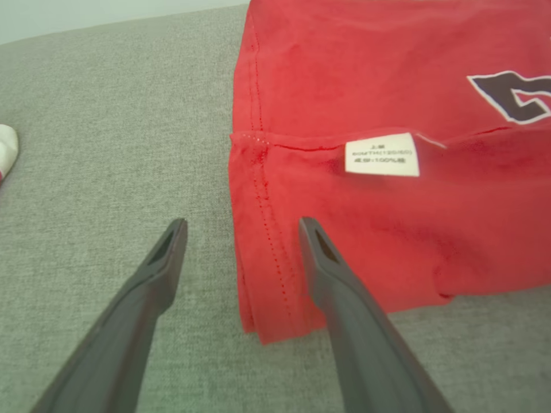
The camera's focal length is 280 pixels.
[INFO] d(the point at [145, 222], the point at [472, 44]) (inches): 9.4
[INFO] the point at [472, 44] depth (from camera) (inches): 7.9
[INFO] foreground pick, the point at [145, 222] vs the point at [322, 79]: point at [145, 222]
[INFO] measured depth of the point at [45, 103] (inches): 7.2
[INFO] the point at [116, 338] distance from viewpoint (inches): 2.3
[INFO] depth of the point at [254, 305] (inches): 4.3
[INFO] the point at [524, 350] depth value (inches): 4.3
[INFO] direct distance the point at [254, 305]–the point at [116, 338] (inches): 2.3
